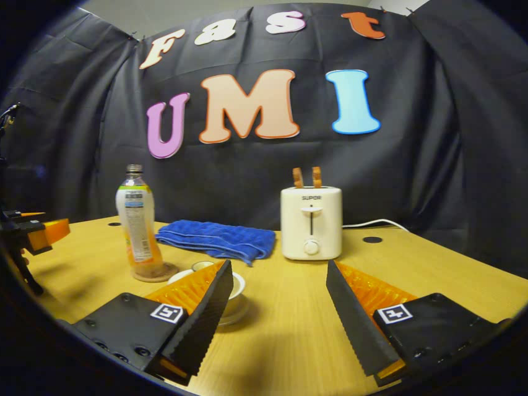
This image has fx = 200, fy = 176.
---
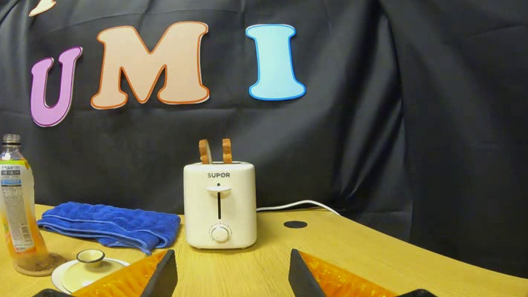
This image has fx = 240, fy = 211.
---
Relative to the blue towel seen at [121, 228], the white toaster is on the right in the image.
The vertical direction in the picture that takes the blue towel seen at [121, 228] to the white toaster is up.
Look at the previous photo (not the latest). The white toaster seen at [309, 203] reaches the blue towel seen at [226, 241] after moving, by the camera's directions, 18.8 centimeters to the left, 11.9 centimeters down and 5.7 centimeters forward.
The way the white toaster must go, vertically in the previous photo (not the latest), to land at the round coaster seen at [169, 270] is down.
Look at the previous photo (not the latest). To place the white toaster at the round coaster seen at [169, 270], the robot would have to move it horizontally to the left in the image.
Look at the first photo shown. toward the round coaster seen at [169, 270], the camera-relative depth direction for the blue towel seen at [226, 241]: closer
